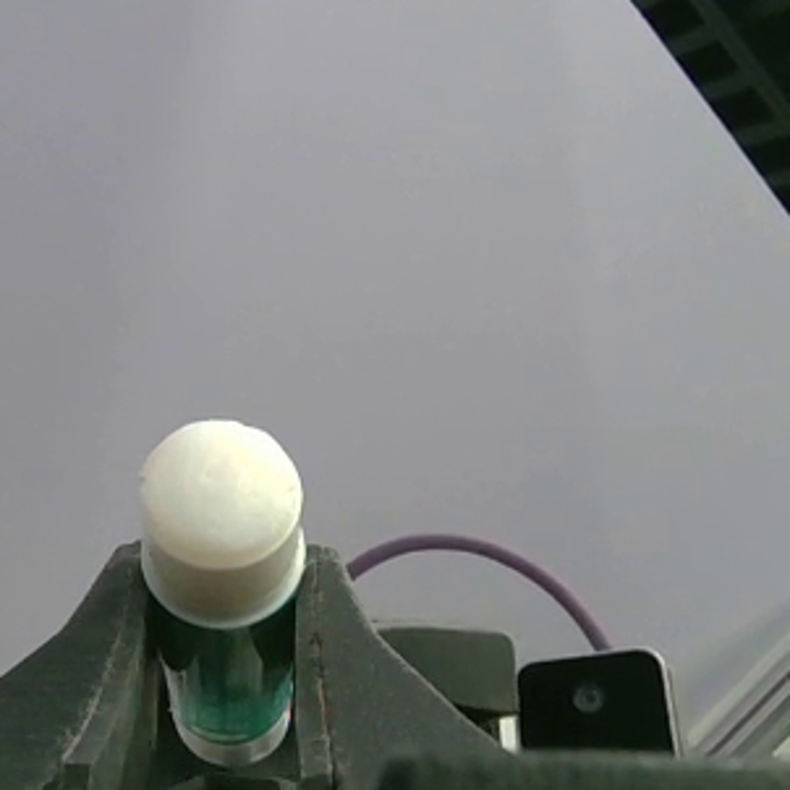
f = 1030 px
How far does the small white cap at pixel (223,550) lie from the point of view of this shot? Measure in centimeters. 11 cm
